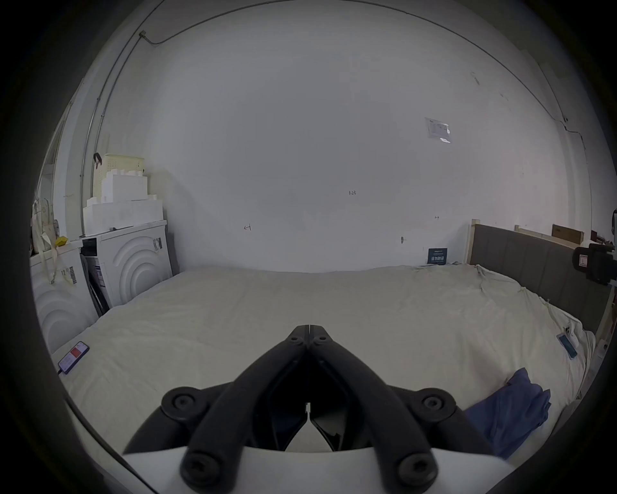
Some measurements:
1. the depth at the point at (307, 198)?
Roughly 41.0 in.
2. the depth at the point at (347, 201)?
Roughly 40.8 in.
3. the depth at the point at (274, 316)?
Roughly 23.7 in.
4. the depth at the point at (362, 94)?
Roughly 34.3 in.
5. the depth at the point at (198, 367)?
Roughly 13.2 in.
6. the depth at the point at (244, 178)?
Roughly 40.4 in.
